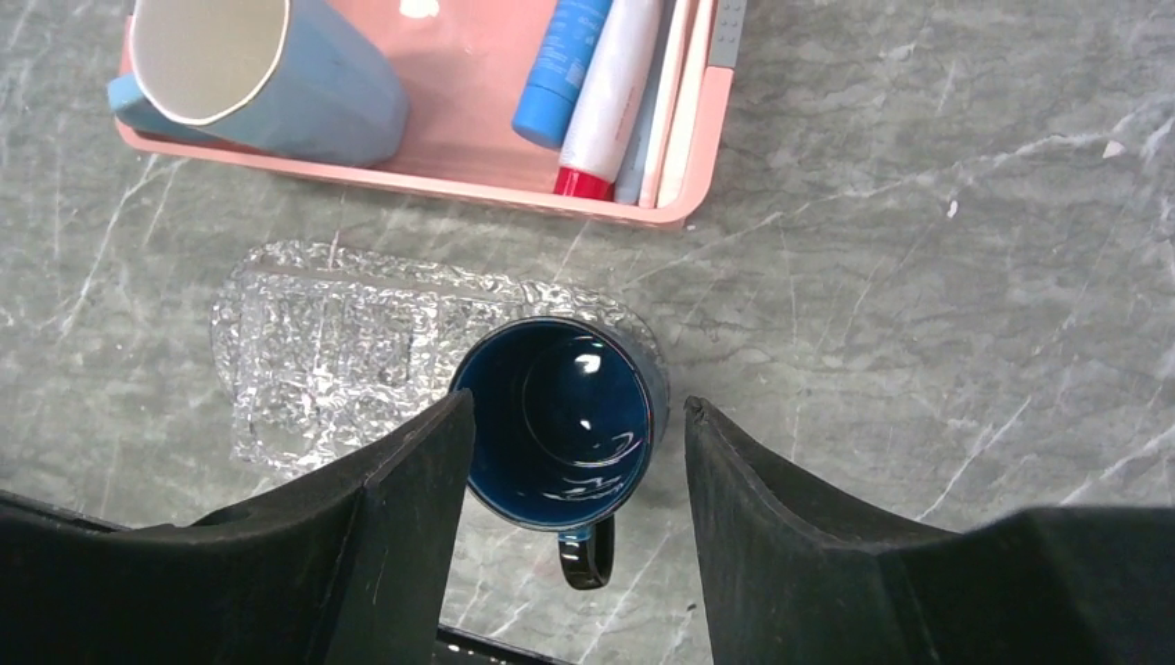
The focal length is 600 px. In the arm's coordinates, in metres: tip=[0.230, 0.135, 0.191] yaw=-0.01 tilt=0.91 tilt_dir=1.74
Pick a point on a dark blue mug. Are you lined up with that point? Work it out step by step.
Dark blue mug: pixel (564, 381)
Spot straight below the gripper: (638, 381)
Offset right in the picture ≈ -0.054 m
Offset up in the picture ≈ -0.006 m
Picture right, in the arm's axes = (cos(yaw), sin(yaw)) = (cos(-0.01), sin(-0.01)) = (1.000, -0.010)
Picture up, in the arm's axes = (-sin(yaw), cos(yaw)) = (0.010, 1.000)
Move = offset right · picture right + offset up · picture up = -0.054 · (1.000, -0.010) + (-0.006) · (0.010, 1.000) = (-0.054, -0.005) m
Target = tip + move = (0.230, 0.135) + (-0.054, -0.005) = (0.176, 0.130) m
Length of the move = √((-0.054)² + (-0.005)²) = 0.054 m
Lined up (within 0.02 m)? 0.054 ≥ 0.02, so no
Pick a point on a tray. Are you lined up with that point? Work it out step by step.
Tray: pixel (463, 51)
Spot straight below the gripper: (638, 381)
Offset right in the picture ≈ -0.116 m
Offset up in the picture ≈ 0.184 m
Picture right, in the arm's axes = (cos(yaw), sin(yaw)) = (cos(-0.01), sin(-0.01)) = (1.000, -0.010)
Picture up, in the arm's axes = (-sin(yaw), cos(yaw)) = (0.010, 1.000)
Move = offset right · picture right + offset up · picture up = -0.116 · (1.000, -0.010) + 0.184 · (0.010, 1.000) = (-0.114, 0.185) m
Target = tip + move = (0.230, 0.135) + (-0.114, 0.185) = (0.116, 0.320) m
Length of the move = √((-0.114)² + 0.185²) = 0.217 m
Lined up (within 0.02 m)? 0.217 ≥ 0.02, so no
